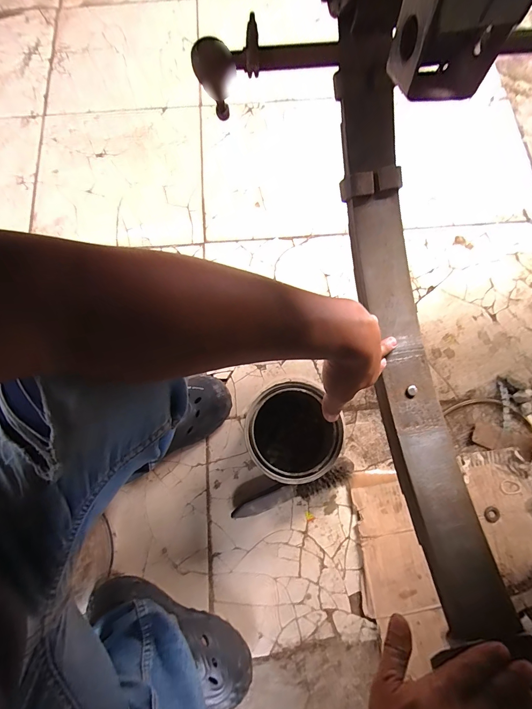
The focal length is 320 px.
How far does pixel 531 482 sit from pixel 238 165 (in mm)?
921

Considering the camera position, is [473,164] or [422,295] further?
[473,164]

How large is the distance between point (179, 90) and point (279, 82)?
0.24m

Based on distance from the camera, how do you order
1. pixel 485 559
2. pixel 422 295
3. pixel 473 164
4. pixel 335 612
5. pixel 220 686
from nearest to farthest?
1. pixel 485 559
2. pixel 220 686
3. pixel 335 612
4. pixel 422 295
5. pixel 473 164

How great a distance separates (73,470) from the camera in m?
0.27

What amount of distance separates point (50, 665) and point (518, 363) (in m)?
0.85

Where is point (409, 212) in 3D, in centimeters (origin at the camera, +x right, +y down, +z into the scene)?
(32.8, -32.5, 73.1)

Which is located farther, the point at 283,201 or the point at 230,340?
the point at 283,201

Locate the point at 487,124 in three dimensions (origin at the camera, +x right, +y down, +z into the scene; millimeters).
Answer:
(558, -580, 808)

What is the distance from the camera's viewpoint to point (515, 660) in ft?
0.97

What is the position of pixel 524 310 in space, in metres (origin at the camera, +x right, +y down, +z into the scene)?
(0.557, -0.095, 0.689)

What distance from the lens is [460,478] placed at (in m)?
0.38

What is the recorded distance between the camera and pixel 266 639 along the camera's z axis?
549 mm

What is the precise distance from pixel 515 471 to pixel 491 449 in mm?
55

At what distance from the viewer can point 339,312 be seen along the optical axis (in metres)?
0.25

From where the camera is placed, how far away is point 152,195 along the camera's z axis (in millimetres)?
771

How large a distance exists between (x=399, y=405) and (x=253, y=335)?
260 millimetres

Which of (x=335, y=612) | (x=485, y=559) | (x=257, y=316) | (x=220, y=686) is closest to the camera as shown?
(x=257, y=316)

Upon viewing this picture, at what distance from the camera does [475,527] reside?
14.08 inches

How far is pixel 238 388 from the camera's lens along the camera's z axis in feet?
2.17

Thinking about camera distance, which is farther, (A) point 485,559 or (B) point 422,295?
(B) point 422,295

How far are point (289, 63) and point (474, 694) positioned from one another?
0.64m

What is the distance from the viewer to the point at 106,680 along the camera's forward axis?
0.32m
